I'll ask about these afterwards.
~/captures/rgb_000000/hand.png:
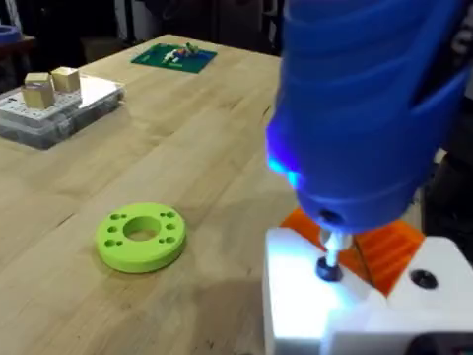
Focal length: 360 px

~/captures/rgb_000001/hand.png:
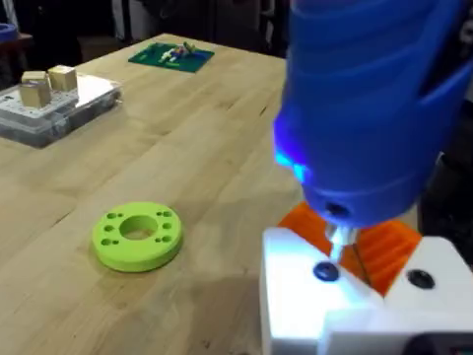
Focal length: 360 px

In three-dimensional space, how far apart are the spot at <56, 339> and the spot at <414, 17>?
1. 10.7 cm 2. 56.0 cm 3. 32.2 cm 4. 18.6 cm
3
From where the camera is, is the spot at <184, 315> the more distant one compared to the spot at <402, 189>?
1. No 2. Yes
2
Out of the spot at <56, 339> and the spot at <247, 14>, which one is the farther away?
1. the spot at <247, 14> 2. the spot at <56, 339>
1
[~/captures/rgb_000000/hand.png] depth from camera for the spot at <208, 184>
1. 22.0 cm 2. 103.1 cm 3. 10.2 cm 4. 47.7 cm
4
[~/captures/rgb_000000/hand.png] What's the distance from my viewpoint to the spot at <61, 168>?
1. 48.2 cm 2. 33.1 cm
1
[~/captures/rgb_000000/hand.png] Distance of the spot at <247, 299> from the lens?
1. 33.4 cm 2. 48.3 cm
1
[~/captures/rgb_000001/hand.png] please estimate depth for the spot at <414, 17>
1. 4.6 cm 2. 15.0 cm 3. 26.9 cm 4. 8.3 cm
4
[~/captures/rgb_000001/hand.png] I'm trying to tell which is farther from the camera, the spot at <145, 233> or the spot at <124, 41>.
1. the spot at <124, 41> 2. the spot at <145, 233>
1
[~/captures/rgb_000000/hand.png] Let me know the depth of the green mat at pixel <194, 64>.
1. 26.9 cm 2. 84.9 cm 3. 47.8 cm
2
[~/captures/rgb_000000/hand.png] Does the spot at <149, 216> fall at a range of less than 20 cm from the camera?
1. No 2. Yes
1
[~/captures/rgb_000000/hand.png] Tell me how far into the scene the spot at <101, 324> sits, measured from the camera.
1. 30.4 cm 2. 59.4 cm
1
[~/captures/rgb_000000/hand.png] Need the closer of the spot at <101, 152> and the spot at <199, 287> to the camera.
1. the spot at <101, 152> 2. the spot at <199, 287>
2
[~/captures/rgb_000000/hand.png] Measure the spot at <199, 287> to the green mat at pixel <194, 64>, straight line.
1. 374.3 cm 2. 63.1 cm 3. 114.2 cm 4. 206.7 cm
2
